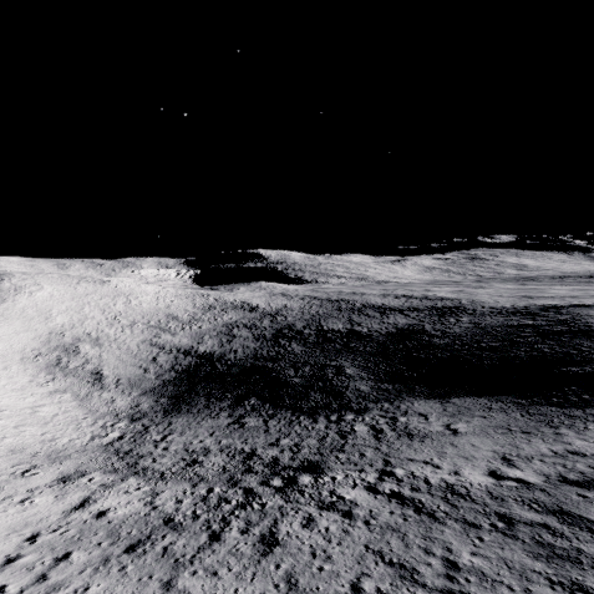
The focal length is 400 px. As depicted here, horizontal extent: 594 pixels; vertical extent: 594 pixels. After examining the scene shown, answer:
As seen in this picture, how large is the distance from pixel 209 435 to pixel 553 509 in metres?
25.3

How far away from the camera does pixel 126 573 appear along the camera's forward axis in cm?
1220

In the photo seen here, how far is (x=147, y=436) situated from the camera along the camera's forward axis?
34989 millimetres

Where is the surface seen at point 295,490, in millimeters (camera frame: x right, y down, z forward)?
(-36, 8715, 18492)

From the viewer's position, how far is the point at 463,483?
1635 cm

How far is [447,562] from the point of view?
35.8 feet

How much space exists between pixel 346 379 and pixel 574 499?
30.3m

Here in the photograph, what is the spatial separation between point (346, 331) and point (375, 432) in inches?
1557

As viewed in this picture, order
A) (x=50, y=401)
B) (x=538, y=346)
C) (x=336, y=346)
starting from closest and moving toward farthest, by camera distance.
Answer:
(x=538, y=346) → (x=50, y=401) → (x=336, y=346)

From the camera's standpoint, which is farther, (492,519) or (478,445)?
(478,445)

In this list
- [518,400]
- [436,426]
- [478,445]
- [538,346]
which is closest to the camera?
[478,445]

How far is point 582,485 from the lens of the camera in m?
14.6

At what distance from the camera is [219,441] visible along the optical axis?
1199 inches

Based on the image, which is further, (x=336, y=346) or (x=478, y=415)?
(x=336, y=346)

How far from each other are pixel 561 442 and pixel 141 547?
1875 centimetres

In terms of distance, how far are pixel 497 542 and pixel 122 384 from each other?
50631 mm

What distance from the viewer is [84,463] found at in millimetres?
27575

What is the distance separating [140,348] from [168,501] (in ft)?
161

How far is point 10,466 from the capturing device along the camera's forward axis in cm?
2714

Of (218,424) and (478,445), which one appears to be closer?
(478,445)

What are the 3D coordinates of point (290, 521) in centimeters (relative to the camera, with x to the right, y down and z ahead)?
(-21, 816, 1498)

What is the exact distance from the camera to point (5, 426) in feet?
117

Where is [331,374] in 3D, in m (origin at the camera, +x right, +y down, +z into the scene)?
(4.04, 8.84, 46.14)
